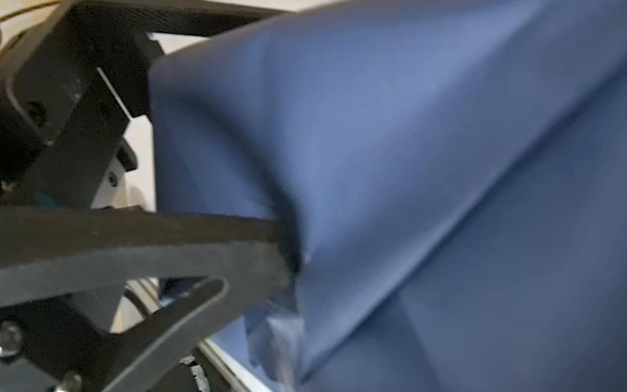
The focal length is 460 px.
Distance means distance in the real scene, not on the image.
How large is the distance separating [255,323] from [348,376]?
0.106 feet

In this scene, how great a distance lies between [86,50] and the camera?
0.17 metres

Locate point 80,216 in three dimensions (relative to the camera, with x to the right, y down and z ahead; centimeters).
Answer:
(-4.8, 0.4, 9.2)

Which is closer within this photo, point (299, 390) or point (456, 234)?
point (456, 234)

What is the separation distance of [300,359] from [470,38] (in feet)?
0.22

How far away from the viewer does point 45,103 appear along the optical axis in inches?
5.52

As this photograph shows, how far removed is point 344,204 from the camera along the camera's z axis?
0.08 metres

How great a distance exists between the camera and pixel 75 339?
111mm

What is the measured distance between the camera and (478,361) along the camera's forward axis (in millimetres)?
62

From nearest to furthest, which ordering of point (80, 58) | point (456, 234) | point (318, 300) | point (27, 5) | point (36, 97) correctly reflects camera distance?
point (456, 234) < point (318, 300) < point (36, 97) < point (80, 58) < point (27, 5)

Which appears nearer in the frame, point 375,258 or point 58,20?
point 375,258

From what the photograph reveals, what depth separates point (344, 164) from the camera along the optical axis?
0.08 metres

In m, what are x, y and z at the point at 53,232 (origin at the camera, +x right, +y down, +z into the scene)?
(-0.053, 0.007, 0.090)

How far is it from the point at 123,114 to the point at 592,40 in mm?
178

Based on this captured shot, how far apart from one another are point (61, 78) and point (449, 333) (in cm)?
14.4

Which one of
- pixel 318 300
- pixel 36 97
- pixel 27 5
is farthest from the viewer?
pixel 27 5

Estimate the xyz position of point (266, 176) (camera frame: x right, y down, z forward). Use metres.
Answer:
(-0.011, -0.004, 0.102)

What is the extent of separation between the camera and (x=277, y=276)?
99 mm

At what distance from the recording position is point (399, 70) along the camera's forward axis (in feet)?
0.22

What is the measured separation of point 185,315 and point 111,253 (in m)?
0.03

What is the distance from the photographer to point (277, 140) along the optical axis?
95 millimetres

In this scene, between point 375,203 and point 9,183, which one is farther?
point 9,183

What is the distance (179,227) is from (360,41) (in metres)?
0.05
